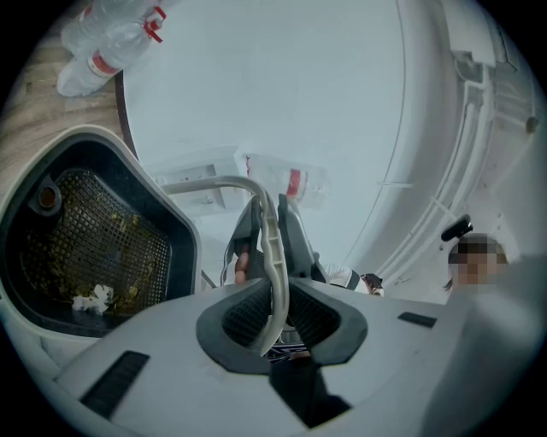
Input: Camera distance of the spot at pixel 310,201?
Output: Somewhere near 71.1 centimetres.
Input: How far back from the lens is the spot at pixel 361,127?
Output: About 67.3 centimetres.
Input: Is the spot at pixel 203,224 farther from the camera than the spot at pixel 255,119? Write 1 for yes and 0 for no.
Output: 1
